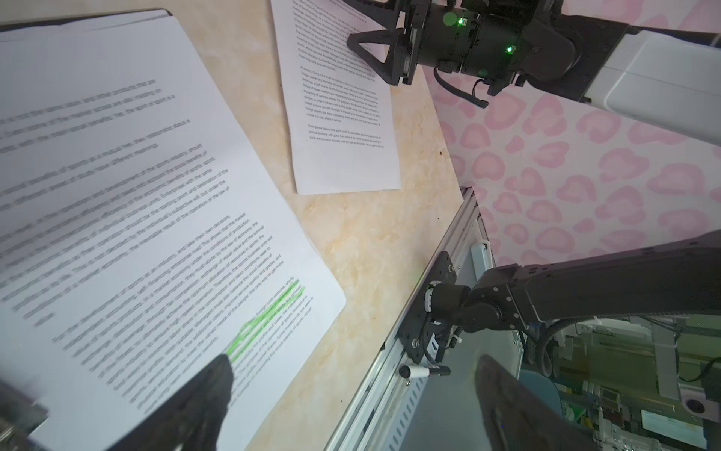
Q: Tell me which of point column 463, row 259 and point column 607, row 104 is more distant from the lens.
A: Point column 463, row 259
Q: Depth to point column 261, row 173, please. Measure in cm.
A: 25.1 centimeters
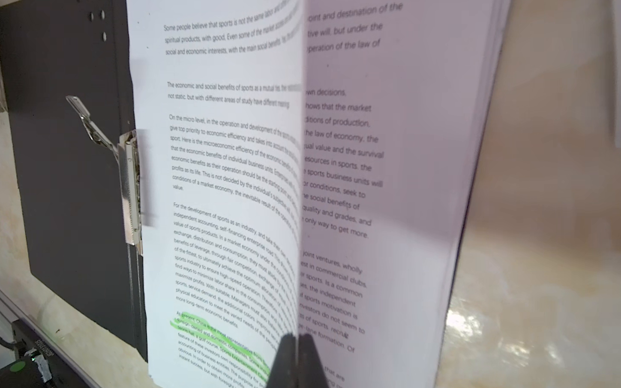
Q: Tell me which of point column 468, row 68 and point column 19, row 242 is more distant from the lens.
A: Point column 19, row 242
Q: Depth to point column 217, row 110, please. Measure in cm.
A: 17.2 centimeters
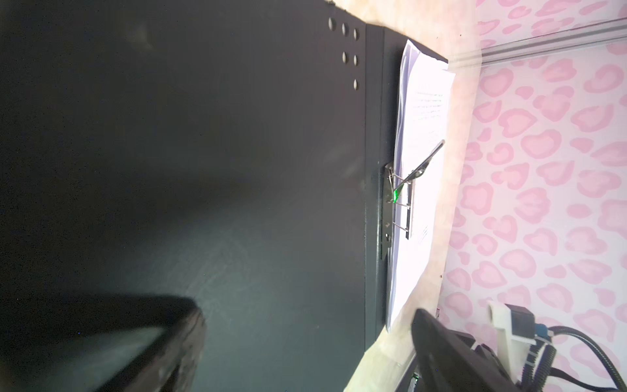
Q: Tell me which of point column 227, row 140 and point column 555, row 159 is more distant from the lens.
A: Point column 555, row 159
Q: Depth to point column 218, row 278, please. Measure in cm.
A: 10.1 centimeters
